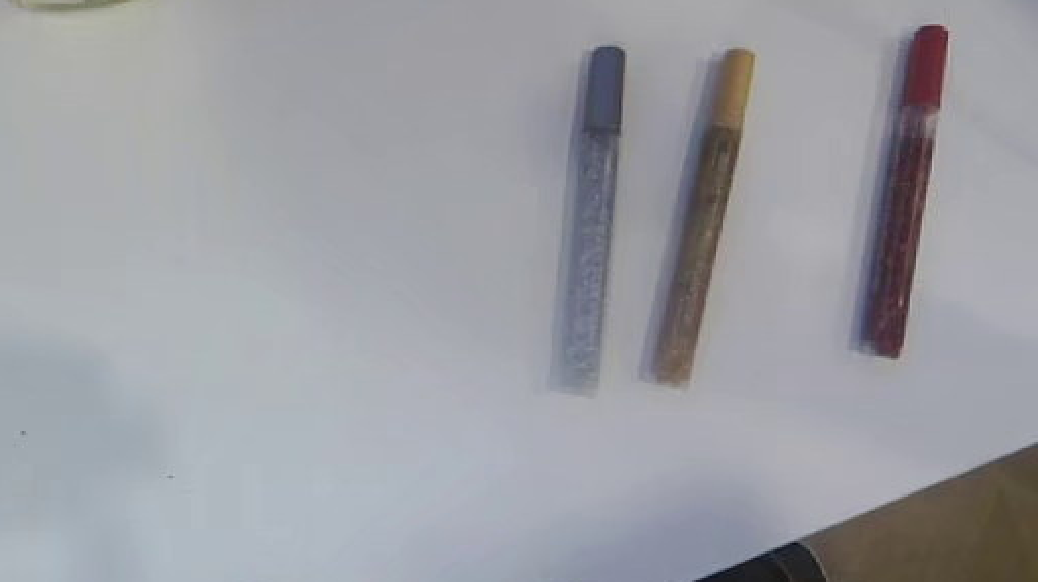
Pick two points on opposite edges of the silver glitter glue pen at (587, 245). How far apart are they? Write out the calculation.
Physical size: about 12.9 cm
Edges: (575, 391), (604, 46)
Apparent size = sqrt((604 - 575)^2 + (391 - 46)^2) = 346 px
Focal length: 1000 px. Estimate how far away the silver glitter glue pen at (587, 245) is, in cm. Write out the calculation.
Depth = focal length * physical size / apparent size = 1000 * 12.9 / 346 = 37.3 cm
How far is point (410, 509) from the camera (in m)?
0.364
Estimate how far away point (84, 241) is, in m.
0.358
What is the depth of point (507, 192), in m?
0.375
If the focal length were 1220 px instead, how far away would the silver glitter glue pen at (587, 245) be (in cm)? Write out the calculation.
Depth = focal length * physical size / apparent size = 1220 * 12.9 / 346 = 45.5 cm
